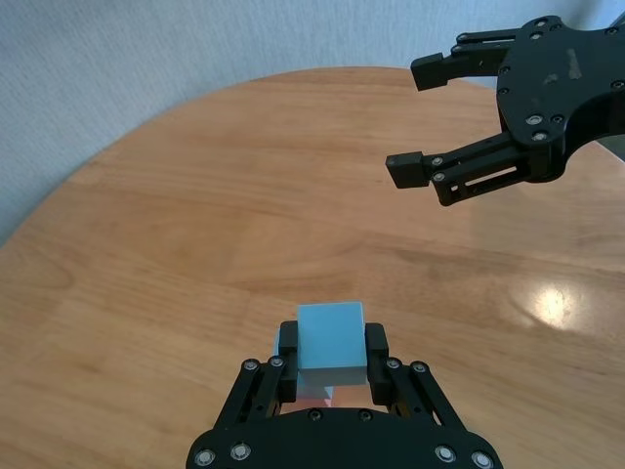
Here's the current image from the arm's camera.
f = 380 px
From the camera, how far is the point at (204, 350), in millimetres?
279 millimetres
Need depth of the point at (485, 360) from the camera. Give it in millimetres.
242 millimetres
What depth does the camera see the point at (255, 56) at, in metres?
0.519 metres
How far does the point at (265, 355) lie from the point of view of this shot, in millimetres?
269 millimetres
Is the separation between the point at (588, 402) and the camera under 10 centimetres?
nope
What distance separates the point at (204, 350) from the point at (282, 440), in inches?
7.5 inches
